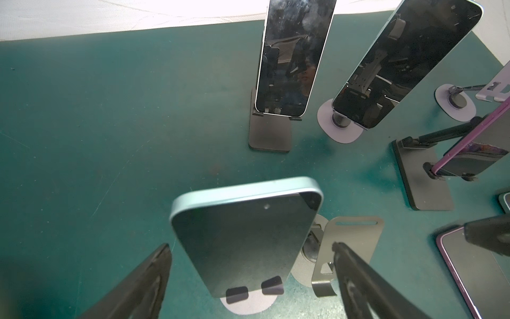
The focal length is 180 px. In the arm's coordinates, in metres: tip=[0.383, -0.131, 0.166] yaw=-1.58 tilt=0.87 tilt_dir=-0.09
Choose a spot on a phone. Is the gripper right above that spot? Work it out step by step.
Phone: at (242, 237)
Going straight down, the gripper lands at: (248, 253)
Gap right in the image ≈ -0.004 m
Gap up in the image ≈ 0.009 m
Image right, in the arm's axes = (cos(yaw), sin(yaw)) = (cos(-1.58), sin(-1.58)) = (-0.009, -1.000)
Image up, in the arm's axes = (-sin(yaw), cos(yaw)) = (1.000, -0.009)
Move = gap right × image right + gap up × image up = -0.004 × (-0.009, -1.000) + 0.009 × (1.000, -0.009) = (0.009, 0.004) m
Target = tip + move = (0.383, -0.131) + (0.009, 0.004) = (0.392, -0.127) m
Distance to move = √(0.009² + 0.004²) = 0.010 m
Lined up (within 0.02 m)? 0.010 < 0.02, so yes
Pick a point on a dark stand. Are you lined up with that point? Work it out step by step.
Dark stand: at (270, 135)
Going straight down, the gripper lands at: (248, 253)
Gap right in the image ≈ 0.050 m
Gap up in the image ≈ 0.150 m
Image right, in the arm's axes = (cos(yaw), sin(yaw)) = (cos(-1.58), sin(-1.58)) = (-0.009, -1.000)
Image up, in the arm's axes = (-sin(yaw), cos(yaw)) = (1.000, -0.009)
Move = gap right × image right + gap up × image up = 0.050 × (-0.009, -1.000) + 0.150 × (1.000, -0.009) = (0.150, -0.051) m
Target = tip + move = (0.383, -0.131) + (0.150, -0.051) = (0.533, -0.182) m
Distance to move = √(0.150² + (-0.051)²) = 0.158 m
Lined up (within 0.02 m)? 0.158 ≥ 0.02, so no
